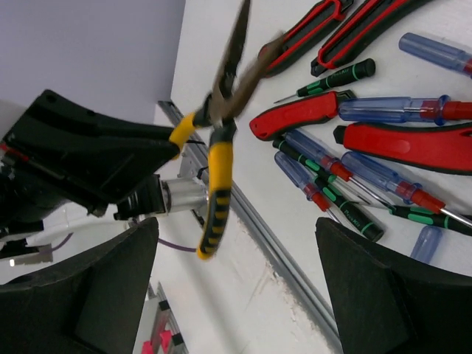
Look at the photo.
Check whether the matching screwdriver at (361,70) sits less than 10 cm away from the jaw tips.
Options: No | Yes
No
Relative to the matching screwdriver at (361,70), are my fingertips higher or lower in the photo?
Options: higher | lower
lower
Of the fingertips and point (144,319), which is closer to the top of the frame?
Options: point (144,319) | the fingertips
the fingertips
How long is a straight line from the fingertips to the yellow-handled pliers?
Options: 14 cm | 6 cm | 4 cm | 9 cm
6 cm
